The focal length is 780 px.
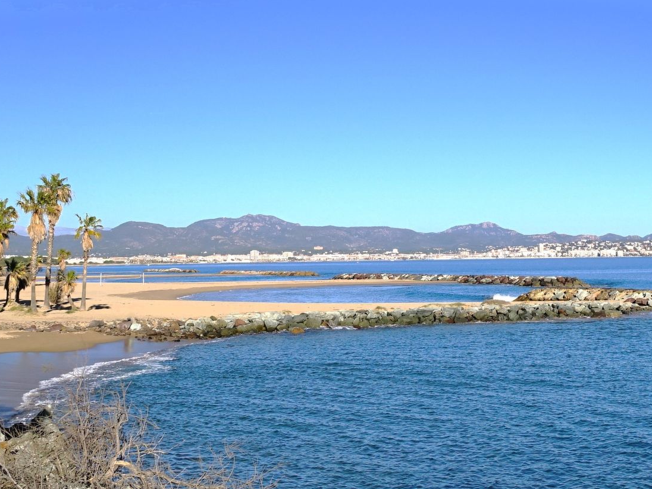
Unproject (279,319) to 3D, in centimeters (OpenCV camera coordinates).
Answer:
(-326, 553, 5956)

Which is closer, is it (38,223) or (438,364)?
(438,364)

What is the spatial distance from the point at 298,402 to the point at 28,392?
32.5 ft

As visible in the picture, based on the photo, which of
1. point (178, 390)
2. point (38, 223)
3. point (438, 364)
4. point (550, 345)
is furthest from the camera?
point (38, 223)

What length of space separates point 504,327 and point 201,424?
3857 cm

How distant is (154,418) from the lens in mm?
26931

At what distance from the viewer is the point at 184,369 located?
39.0m

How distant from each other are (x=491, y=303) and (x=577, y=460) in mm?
57116

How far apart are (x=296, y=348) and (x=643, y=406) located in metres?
23.8

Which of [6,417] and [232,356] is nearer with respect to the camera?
[6,417]

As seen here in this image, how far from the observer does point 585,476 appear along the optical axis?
1881cm

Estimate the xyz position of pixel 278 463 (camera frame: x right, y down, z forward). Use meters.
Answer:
(-1.16, 5.66, 21.01)

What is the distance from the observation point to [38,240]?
204 ft

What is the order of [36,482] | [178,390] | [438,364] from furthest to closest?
[438,364], [178,390], [36,482]

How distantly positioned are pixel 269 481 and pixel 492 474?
5421mm

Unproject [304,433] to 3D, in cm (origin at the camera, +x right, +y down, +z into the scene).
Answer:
(-55, 574, 2438)

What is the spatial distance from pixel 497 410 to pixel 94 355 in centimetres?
2420

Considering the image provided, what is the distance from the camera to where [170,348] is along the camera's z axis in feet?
157

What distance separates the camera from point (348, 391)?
104 feet

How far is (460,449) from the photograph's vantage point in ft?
71.8

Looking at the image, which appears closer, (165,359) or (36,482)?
(36,482)

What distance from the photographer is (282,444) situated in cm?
2312

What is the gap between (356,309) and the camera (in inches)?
2827
